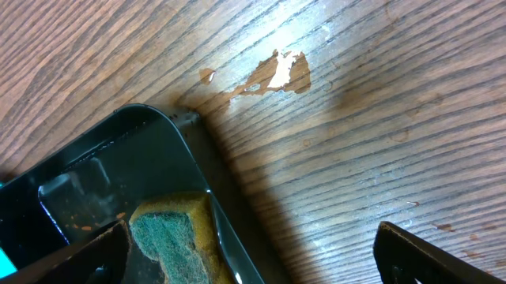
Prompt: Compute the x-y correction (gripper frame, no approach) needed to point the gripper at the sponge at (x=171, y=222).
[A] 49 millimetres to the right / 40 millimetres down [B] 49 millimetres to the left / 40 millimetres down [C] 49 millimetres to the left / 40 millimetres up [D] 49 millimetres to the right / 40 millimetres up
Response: [B] 49 millimetres to the left / 40 millimetres down

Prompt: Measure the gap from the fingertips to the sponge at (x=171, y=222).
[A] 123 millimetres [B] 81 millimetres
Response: [B] 81 millimetres

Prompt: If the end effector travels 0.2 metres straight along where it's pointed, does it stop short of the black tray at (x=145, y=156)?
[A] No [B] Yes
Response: [A] No

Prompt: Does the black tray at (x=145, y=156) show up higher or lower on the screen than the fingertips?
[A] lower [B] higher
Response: [B] higher

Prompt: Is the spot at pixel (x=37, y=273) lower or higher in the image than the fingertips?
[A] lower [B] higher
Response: [A] lower

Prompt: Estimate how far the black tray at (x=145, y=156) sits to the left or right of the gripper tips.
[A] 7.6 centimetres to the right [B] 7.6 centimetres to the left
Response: [B] 7.6 centimetres to the left

